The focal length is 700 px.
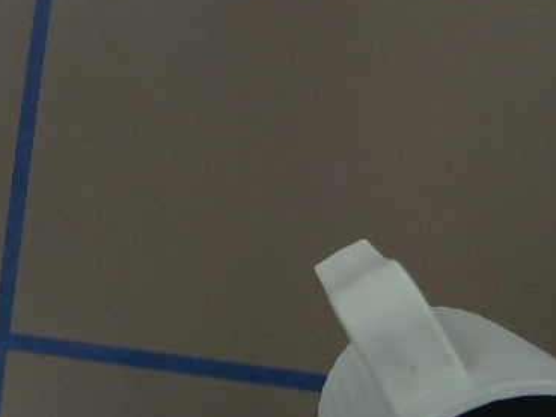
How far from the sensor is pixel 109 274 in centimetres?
40.5

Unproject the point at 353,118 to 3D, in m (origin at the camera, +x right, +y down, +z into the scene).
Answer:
(0.042, -0.050, 0.384)

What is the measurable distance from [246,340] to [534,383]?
23.9 cm

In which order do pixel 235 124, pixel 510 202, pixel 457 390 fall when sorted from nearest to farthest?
pixel 457 390 → pixel 510 202 → pixel 235 124

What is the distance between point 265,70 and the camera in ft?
1.29

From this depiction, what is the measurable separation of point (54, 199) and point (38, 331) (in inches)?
3.02

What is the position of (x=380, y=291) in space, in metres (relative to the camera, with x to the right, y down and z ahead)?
(0.023, 0.018, 0.156)

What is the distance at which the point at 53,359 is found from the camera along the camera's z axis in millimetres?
410

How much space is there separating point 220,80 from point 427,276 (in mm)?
158

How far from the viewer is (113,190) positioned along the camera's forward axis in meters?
0.41

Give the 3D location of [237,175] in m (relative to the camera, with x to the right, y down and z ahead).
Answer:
(-0.023, -0.019, 0.394)

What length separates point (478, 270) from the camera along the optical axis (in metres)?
0.37

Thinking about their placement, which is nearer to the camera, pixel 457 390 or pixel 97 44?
pixel 457 390

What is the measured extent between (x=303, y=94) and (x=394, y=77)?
0.167 feet

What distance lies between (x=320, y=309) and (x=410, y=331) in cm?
23.3

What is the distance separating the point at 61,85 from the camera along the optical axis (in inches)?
16.29

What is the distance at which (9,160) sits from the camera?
0.42 meters

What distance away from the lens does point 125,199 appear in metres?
0.41

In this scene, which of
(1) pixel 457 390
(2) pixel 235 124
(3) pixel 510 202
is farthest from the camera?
(2) pixel 235 124

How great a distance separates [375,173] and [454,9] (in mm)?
100

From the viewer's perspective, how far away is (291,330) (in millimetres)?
387

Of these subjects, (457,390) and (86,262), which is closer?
(457,390)
